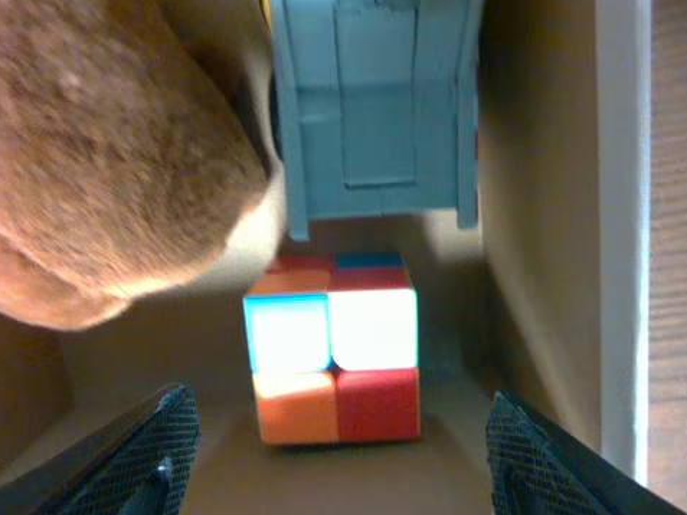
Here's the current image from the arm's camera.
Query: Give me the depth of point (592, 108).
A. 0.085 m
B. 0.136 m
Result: A.
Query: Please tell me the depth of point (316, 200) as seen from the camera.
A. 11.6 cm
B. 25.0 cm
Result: A.
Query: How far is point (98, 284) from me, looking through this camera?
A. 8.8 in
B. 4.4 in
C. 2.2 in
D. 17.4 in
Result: B.
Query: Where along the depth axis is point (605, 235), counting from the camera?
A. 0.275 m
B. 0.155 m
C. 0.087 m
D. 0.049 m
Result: C.
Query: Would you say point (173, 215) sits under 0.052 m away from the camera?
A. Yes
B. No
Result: B.
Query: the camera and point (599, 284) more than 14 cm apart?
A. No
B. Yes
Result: A.
